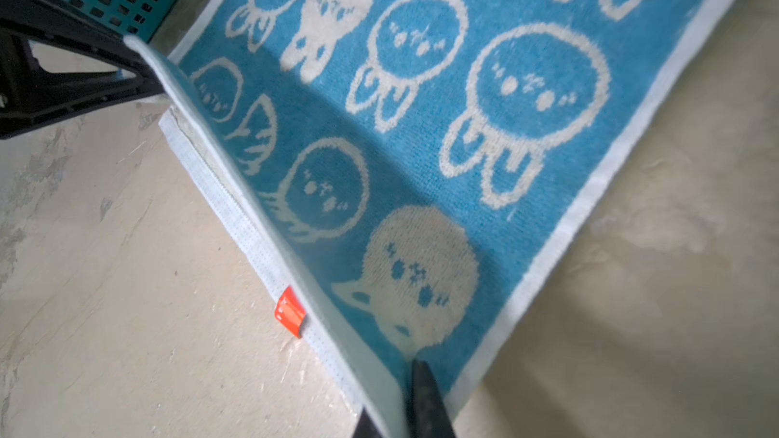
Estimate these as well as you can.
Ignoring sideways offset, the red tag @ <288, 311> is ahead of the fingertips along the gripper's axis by 5 centimeters.
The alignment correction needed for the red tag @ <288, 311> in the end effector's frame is 5 centimeters to the left and 2 centimeters down.
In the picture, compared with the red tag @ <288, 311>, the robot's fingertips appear lower.
